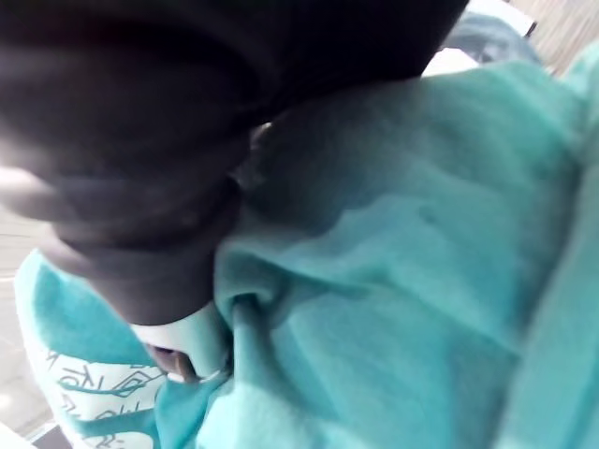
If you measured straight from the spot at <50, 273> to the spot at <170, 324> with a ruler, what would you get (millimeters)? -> 53 millimeters
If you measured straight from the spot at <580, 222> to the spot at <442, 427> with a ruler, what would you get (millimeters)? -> 58 millimeters
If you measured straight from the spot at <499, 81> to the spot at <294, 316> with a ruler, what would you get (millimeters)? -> 87 millimeters
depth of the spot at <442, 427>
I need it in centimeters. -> 6.3 centimeters
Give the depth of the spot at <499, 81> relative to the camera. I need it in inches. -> 3.1 inches
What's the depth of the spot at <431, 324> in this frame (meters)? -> 0.067 meters
